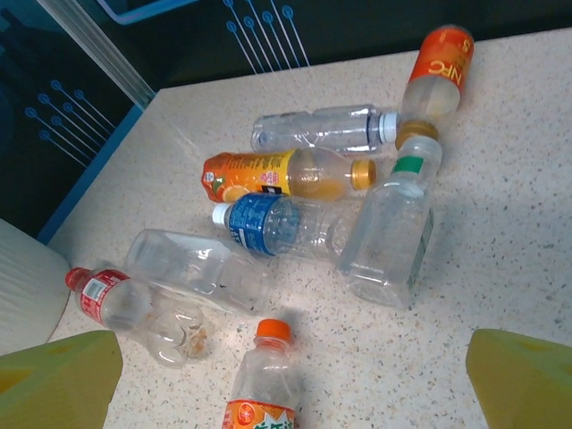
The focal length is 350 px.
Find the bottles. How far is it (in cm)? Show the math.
Location: (318, 128)
Endpoints: (251, 134), (396, 128)
Apparent size = sqrt((396 - 251)^2 + (134 - 128)^2) = 145 px
Real size ≈ 17.8 cm
Distance = focal length * real size / apparent size = 350 * 17.8 / 145 = 43.0 cm
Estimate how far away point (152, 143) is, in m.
0.647
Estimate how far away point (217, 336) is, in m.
0.361
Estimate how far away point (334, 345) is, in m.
0.306
